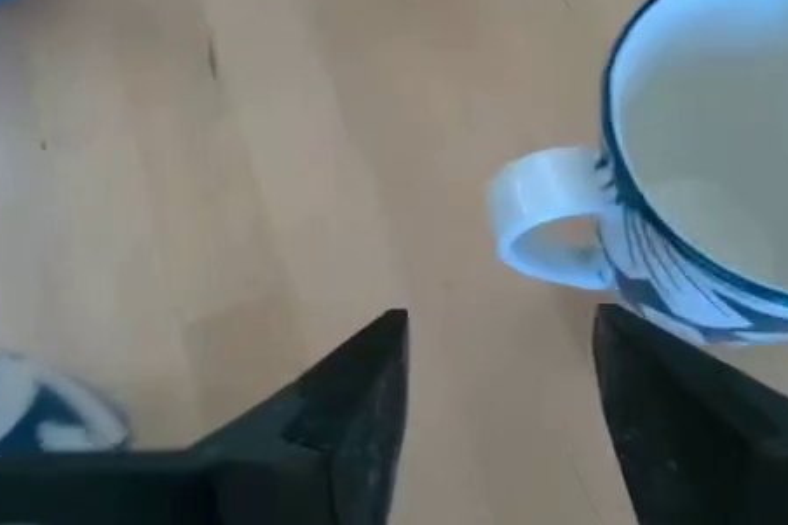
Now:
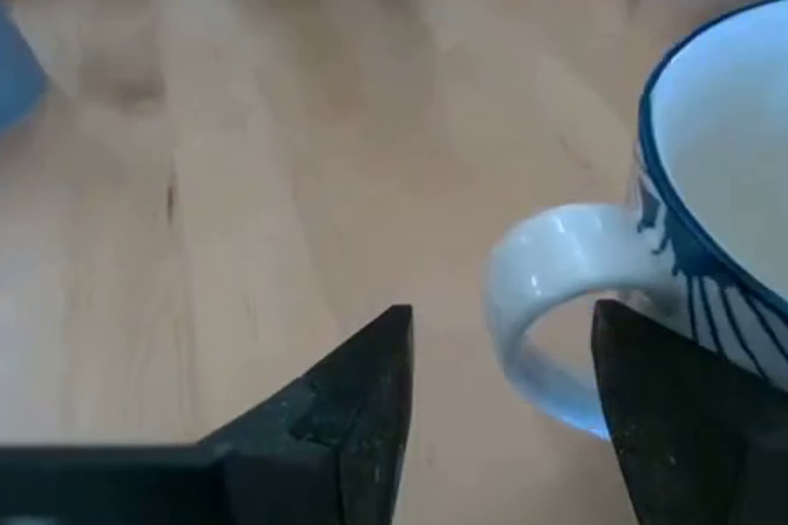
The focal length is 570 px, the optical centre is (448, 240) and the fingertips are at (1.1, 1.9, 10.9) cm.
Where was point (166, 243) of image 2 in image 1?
[216, 101]
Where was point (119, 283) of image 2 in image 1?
[182, 139]
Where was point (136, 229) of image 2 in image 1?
[186, 88]
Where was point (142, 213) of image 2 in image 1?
[187, 73]
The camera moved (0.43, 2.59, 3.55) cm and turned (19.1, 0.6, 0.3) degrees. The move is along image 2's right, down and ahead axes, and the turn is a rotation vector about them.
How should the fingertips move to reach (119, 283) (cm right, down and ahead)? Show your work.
Same point in image 1: (182, 139)
Lens distortion: small
Corrected for the turn = (182, 139) rotated by (-19.1, -0.6, -0.3) degrees = (175, 332)
Shift in x = 175 − 119 = 56 px
Pixels from centre = 175 − 448 = -273 px
Depth = (focal length × move right − pixels from centre × move ahead) ÷ shift = (570 × 0.43 − (-273) × 3.55) ÷ 56 = (245.1 − (-969.15)) ÷ 56 = 1214.25 ÷ 56 = 21.7 cm
Right of the camera = (x − centre x) × depth ÷ focal length = (119 − 448) × 21.7 ÷ 570 = -12.5 cm
Down from the camera = (y − centre y) × depth ÷ focal length = (283 − 240) × 21.7 ÷ 570 = 1.6 cm
From the fingertips = (right, down, depth) − fingertips = (-12.5, 1.6, 21.7) − (1.1, 1.9, 10.9) = (-13.6, -0.3, 10.8) cm
Is that point where the fingertips would close? no
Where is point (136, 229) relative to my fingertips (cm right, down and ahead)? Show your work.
Same point in image 1: (186, 88)
Lens distortion: small
Corrected for the turn = (186, 88) rotated by (-19.1, -0.6, -0.3) degrees = (187, 283)
Shift in y = 283 − 229 = 54 px
Pixels from centre = 283 − 240 = 43 px
Depth = (focal length × move down − pixels from centre × move ahead) ÷ shift = (570 × 2.59 − 43 × 3.55) ÷ 54 = (1476.3 − 152.65) ÷ 54 = 1323.65 ÷ 54 = 24.5 cm
Right of the camera = (x − centre x) × depth ÷ focal length = (136 − 448) × 24.5 ÷ 570 = -13.4 cm
Down from the camera = (y − centre y) × depth ÷ focal length = (229 − 240) × 24.5 ÷ 570 = -0.5 cm
From the fingertips = (right, down, depth) − fingertips = (-13.4, -0.5, 24.5) − (1.1, 1.9, 10.9) = (-14.5, -2.4, 13.6) cm
Is that point where the fingertips would close? no
